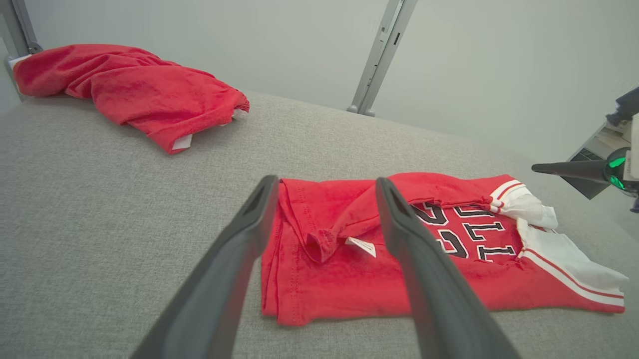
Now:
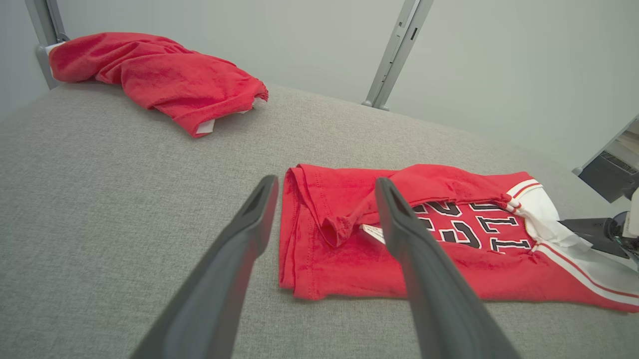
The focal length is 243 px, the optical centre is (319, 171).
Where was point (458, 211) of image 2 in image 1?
[445, 219]
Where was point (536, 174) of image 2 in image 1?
[519, 176]
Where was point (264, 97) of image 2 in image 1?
[245, 109]
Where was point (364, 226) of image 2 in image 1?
[350, 239]
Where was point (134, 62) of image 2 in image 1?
[104, 75]
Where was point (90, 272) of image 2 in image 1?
[57, 309]
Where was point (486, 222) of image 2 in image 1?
[472, 229]
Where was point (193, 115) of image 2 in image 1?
[168, 130]
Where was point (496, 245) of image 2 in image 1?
[483, 253]
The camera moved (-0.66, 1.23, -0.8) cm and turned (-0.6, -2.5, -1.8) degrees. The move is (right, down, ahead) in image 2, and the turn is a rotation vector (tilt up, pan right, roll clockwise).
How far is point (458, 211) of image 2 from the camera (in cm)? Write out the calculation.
Same point in image 1: (445, 219)
Lens distortion: small
Without the rotation = (445, 219) rotated by (0.6, 2.5, 1.8) degrees = (457, 222)
Parallax in y = 222 - 211 = 11 px
Pixels from centre = 222 - 171 = 51 px
Depth = (focal length * move down - pixels from centre * move ahead) / parallax = (243 * 1.23 - 51 * (-0.8)) / 11 = (298.89 - (-40.8)) / 11 = 339.69 / 11 = 30.9 cm
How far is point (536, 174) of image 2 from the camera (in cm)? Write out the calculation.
Same point in image 1: (519, 176)
Lens distortion: too large to triangulate
Estimated depth ≈ 47.0 cm
